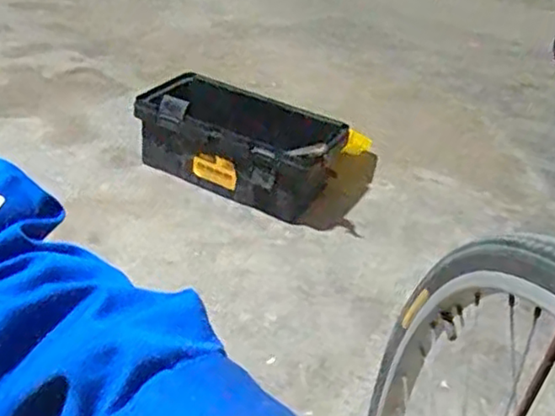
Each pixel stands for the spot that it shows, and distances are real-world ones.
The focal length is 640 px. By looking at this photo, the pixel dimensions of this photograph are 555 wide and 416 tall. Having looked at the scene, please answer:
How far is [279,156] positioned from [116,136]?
50.7 cm

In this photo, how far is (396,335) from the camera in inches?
24.12

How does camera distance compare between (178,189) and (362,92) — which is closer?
(178,189)

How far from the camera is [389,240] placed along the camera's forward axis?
4.488 ft

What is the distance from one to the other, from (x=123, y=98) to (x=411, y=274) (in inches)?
36.86

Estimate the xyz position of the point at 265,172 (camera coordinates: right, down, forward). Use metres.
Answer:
(-0.025, -0.074, 1.327)

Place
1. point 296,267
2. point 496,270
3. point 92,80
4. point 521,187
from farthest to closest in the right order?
point 92,80 > point 521,187 > point 296,267 > point 496,270

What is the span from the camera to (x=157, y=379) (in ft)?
0.785

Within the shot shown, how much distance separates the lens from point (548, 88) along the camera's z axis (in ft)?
7.063

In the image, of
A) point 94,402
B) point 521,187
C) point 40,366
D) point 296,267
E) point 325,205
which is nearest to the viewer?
point 94,402

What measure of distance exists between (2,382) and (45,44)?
198.3 centimetres

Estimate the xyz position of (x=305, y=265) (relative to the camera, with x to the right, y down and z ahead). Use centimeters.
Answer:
(5.4, 11.3, 125.8)

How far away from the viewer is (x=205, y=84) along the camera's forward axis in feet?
4.851

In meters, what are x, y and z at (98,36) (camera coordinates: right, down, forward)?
(-0.666, -0.640, 2.352)

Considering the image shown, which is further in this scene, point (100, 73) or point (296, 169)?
point (100, 73)

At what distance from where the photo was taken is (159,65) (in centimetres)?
222.1

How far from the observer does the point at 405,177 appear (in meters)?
1.611

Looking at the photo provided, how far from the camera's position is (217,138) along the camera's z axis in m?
1.349

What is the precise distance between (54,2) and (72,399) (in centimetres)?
261.5

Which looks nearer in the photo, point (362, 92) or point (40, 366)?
point (40, 366)

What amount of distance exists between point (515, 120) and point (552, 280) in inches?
67.22

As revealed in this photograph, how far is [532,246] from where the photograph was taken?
15.53 inches

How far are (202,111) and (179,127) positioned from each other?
0.198ft
